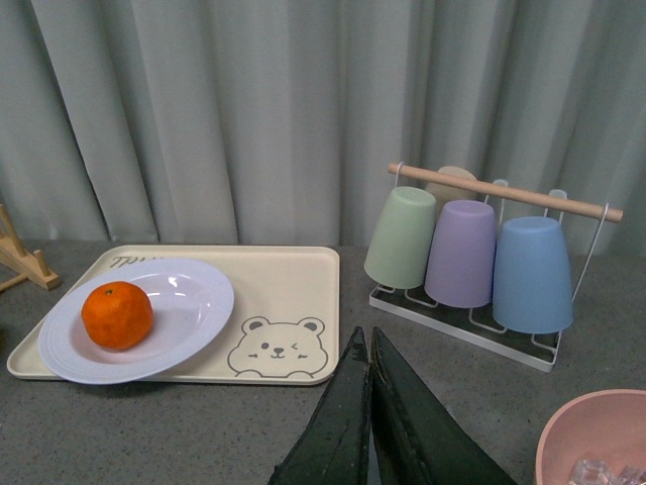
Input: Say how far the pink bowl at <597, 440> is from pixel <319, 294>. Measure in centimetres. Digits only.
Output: 35.0
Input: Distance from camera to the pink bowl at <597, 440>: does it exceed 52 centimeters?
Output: no
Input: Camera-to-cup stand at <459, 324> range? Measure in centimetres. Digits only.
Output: 50.4
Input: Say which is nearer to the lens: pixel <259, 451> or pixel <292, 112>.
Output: pixel <259, 451>
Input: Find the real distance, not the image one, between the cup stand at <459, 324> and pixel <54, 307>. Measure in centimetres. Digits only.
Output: 51.4
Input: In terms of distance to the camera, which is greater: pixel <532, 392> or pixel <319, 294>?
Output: pixel <319, 294>
